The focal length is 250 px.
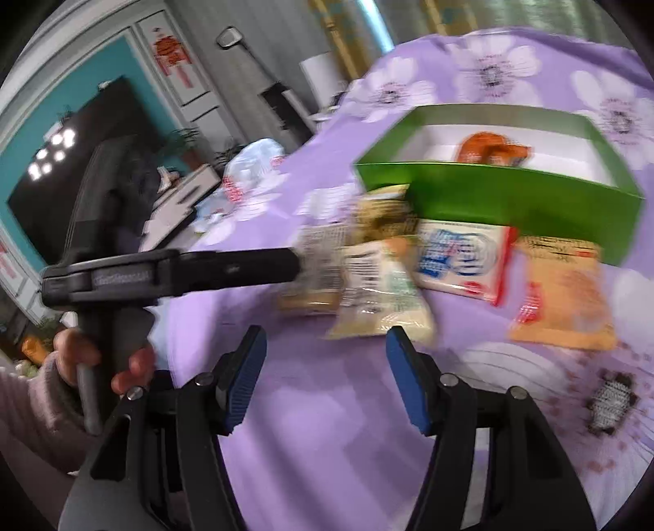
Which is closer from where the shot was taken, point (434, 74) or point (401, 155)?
point (401, 155)

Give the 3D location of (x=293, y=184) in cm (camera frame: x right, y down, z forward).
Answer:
(-6.0, -14.1, 41.2)

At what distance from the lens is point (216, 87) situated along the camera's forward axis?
1747 millimetres

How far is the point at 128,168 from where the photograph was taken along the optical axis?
0.109 m

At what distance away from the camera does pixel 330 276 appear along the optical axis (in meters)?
0.206

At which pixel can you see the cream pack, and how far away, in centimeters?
[379,294], 16.5 centimeters

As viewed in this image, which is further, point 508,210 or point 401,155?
point 401,155

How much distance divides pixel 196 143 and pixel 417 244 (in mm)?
2409

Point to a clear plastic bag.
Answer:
[254,163]

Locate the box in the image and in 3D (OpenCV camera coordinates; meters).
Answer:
(511,196), at (0.137, -0.053, 0.146)

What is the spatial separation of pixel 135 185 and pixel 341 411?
20.2cm

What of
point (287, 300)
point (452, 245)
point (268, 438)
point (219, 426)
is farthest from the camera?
point (287, 300)

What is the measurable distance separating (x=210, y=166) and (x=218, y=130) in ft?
1.458

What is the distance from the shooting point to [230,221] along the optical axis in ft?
1.367

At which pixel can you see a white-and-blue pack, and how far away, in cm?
(458, 261), 17.3 cm

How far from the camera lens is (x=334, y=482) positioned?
0.349 feet

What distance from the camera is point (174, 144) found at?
1.720 m

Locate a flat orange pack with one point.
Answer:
[563,299]

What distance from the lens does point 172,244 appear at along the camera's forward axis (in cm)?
184.6

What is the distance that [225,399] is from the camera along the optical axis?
6.7 centimetres

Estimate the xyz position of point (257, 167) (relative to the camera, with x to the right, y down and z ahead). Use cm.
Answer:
(-24.7, -34.4, 79.8)

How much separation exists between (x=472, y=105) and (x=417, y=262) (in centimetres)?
25.8
